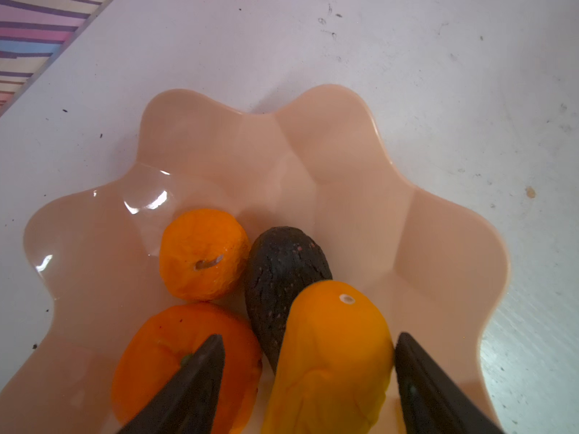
viewer distance to the yellow fruit at pixel x=331, y=375:
8.2 cm
the larger orange at pixel x=159, y=357 depth estimate:
11.5 cm
Distance (the yellow fruit at pixel x=331, y=375, the larger orange at pixel x=159, y=357):
8.1 cm
estimated 3D distance, point x=133, y=362 to the smaller orange at pixel x=202, y=255:
5.4 cm
foreground pick, the avocado at pixel x=282, y=270 vs point x=366, y=187:
the avocado at pixel x=282, y=270
